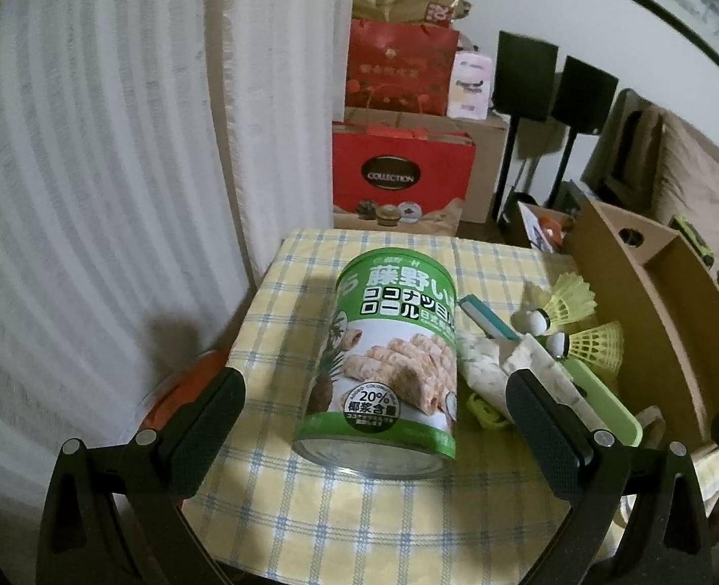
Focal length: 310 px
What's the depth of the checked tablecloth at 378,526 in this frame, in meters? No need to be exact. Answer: 0.17 meters.
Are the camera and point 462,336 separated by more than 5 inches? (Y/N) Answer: Y.
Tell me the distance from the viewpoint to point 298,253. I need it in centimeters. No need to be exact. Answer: Around 35 centimeters.
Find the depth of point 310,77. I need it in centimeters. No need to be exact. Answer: It's about 34 centimeters away.
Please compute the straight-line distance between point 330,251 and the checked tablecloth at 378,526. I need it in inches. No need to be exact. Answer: ~11 inches
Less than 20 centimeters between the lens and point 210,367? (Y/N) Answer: N.
